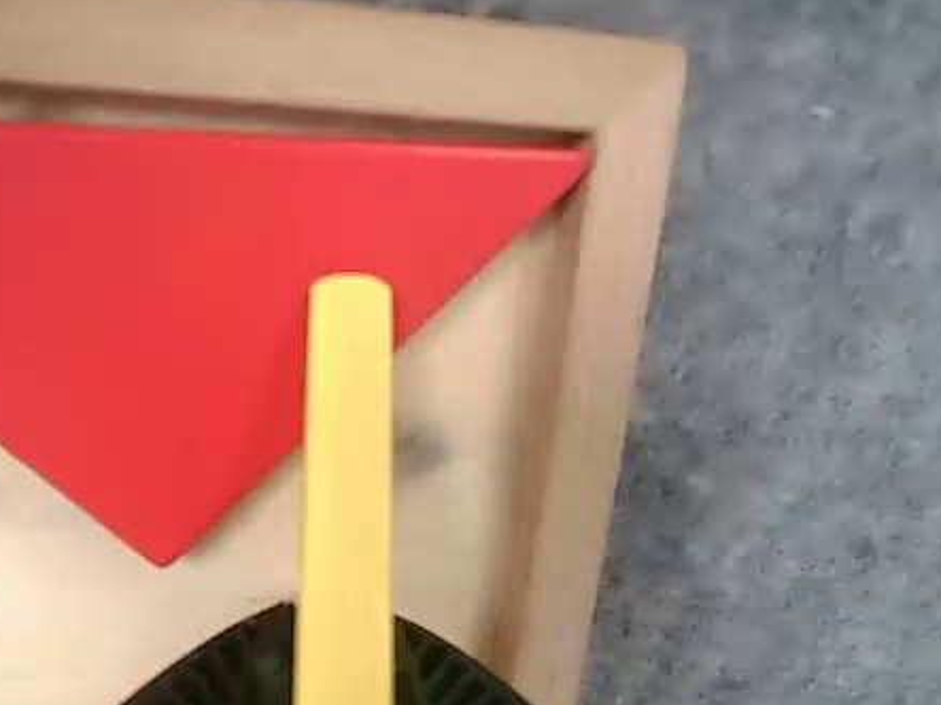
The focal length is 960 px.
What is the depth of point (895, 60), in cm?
14.4
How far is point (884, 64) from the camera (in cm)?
14.4
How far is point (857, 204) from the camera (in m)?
0.151
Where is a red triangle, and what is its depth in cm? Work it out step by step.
Position in the image: (90, 285)
Opposite edges: (123, 538), (142, 131)
Size in the image = √((142 - 123)² + (538 - 131)²) = 407 px
True size ≈ 5.1 cm
Depth = focal length × true size / size in the image = 960 × 5.1 / 407 = 12.0 cm
